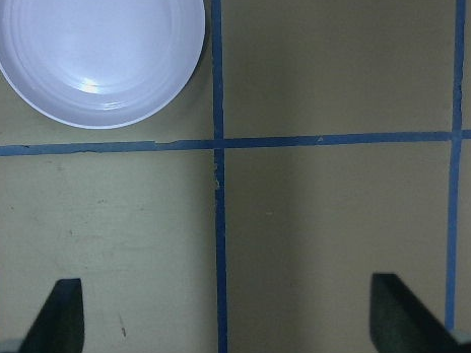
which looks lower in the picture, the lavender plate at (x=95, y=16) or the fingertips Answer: The fingertips are lower in the picture.
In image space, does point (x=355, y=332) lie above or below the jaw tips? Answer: Point (x=355, y=332) appears below the jaw tips in the photo.
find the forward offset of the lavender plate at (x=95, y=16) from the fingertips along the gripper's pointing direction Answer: Something like 0.307 m.
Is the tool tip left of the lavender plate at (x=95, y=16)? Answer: no
